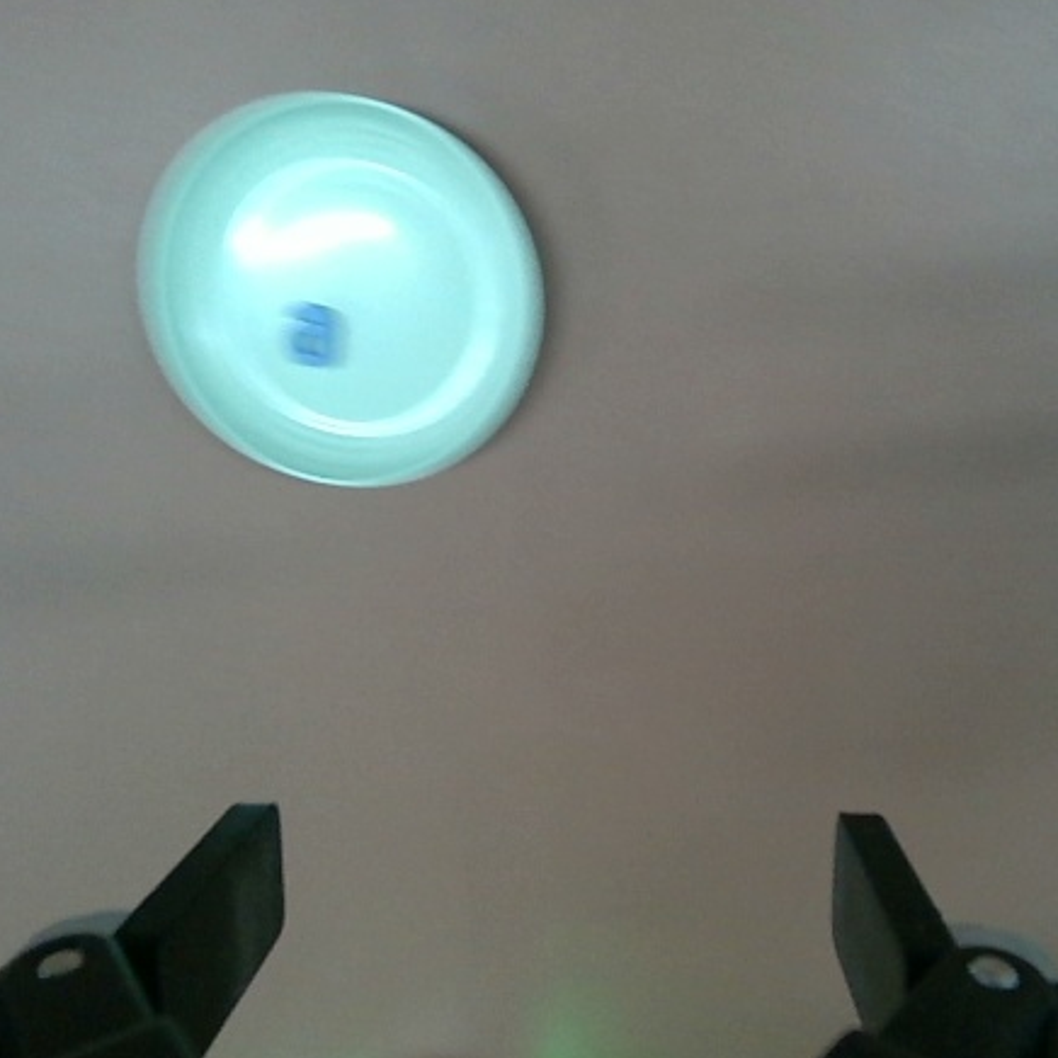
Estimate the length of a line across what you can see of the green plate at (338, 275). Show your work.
True size ≈ 19.8 cm
Opposite edges: (317, 479), (364, 101)
Size in pixels = √((364 − 317)² + (479 − 101)²) = 381 px
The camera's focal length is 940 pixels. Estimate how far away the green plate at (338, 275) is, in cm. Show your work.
Distance from the camera = focal length × true size / size in pixels = 940 × 19.8 / 381 = 48.9 cm
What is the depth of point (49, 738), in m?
0.588
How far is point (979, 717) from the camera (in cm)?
59.4
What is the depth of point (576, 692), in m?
0.585
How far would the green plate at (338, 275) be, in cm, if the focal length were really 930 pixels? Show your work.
Distance from the camera = focal length × true size / size in pixels = 930 × 19.8 / 381 = 48.3 cm
